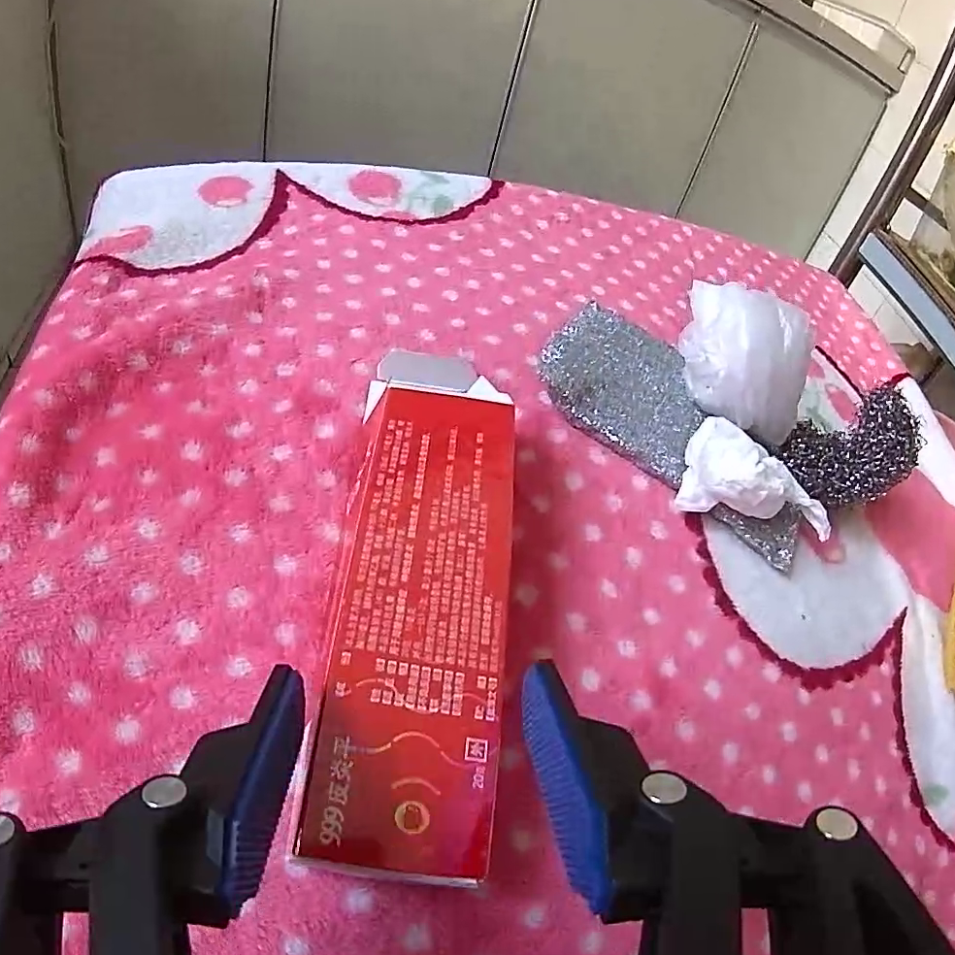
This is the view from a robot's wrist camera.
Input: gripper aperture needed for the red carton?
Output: That'd be about 3.9 cm.
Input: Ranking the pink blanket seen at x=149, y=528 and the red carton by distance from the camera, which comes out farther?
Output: That's the pink blanket.
